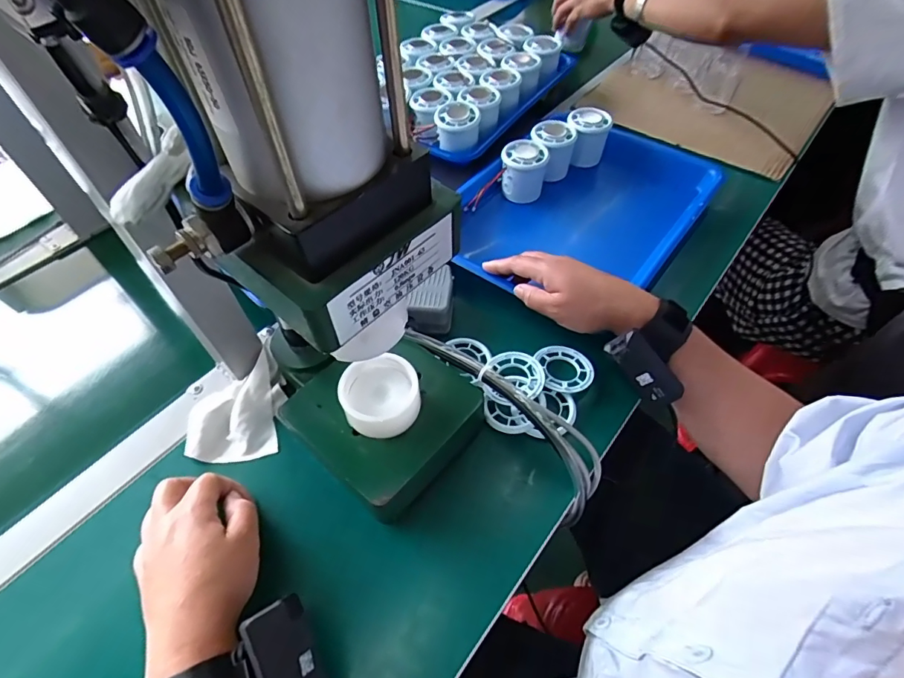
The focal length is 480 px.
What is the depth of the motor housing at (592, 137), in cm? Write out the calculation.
Edges: (589, 106), (589, 168)
True size ≈ 8.0 cm
Size in the image = 168 - 106 = 62 px
Distance = focal length * true size / size in the image = 480 * 8.0 / 62 = 61.9 cm
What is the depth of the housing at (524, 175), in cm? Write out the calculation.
Edges: (524, 139), (524, 204)
True size ≈ 8.0 cm
Size in the image = 204 - 139 = 65 px
Distance = focal length * true size / size in the image = 480 * 8.0 / 65 = 59.1 cm
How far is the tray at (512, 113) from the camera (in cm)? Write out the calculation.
Edges: (400, 0), (577, 60)
True size ≈ 27.0 cm
Size in the image = sqrt((577 - 400)^2 + (60 - 0)^2) = 187 px
Distance = focal length * true size / size in the image = 480 * 27.0 / 187 = 69.3 cm
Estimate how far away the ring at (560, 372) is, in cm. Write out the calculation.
Edges: (533, 356), (593, 379)
True size ≈ 6.1 cm
Size in the image = sqrt((593 - 533)^2 + (379 - 356)^2) = 64 px
Distance = focal length * true size / size in the image = 480 * 6.1 / 64 = 45.8 cm
